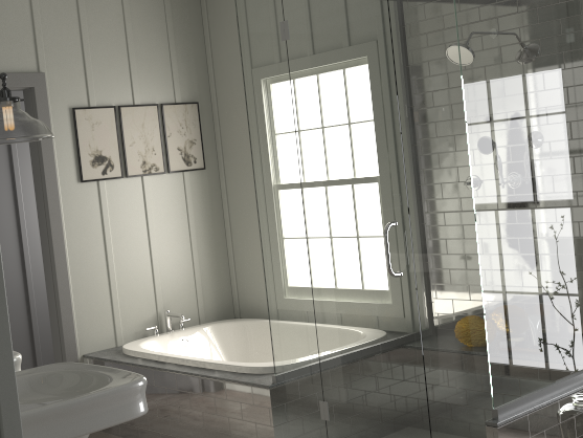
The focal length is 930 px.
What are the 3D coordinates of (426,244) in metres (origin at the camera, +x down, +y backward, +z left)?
(0.10, -3.70, -0.53)

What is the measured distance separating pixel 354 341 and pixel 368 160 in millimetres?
787

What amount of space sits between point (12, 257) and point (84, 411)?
171 inches

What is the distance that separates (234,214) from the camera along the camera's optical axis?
6.34 m

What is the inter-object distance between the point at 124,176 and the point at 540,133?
9.45 ft

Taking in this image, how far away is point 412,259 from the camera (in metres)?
3.75

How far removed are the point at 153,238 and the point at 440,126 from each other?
2846 mm

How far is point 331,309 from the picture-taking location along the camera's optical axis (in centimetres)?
411

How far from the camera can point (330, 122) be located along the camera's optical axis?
13.1ft

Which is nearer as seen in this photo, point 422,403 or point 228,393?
point 422,403

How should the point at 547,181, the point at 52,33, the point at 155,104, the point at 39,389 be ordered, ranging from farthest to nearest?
the point at 155,104 → the point at 52,33 → the point at 547,181 → the point at 39,389

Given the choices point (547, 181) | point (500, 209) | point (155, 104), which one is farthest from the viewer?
point (155, 104)

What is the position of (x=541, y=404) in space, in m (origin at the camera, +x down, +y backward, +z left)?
(0.72, -3.70, -0.97)

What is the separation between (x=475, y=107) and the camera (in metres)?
3.54

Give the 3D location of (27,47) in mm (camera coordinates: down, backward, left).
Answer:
(-1020, -5392, 1568)

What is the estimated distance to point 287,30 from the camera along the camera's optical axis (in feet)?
13.4

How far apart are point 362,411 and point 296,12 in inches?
69.0

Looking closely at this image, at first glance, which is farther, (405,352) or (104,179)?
(104,179)

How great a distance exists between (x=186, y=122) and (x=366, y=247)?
2607 millimetres

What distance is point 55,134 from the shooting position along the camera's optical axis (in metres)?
5.51

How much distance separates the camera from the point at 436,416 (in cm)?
376

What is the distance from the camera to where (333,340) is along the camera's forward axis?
4122 millimetres

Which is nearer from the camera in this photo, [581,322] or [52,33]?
[581,322]
